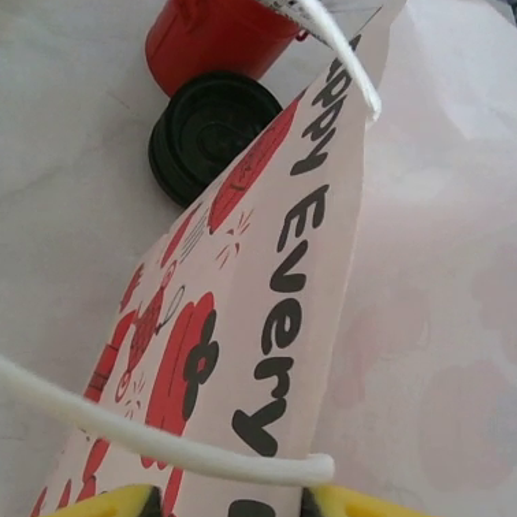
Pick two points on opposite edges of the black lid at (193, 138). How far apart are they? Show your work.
Actual span ≈ 9.3 cm
Edges: (156, 177), (250, 79)
Span in pixels = sqrt((250 - 156)^2 + (177 - 79)^2) = 136 px
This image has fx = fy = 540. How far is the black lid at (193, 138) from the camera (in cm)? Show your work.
Depth = focal length * actual span / span in pixels = 540 * 9.3 / 136 = 36.9 cm
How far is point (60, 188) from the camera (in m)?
0.356
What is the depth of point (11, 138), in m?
0.347
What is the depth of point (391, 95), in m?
0.186
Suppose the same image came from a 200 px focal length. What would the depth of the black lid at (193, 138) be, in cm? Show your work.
Depth = focal length * actual span / span in pixels = 200 * 9.3 / 136 = 13.7 cm
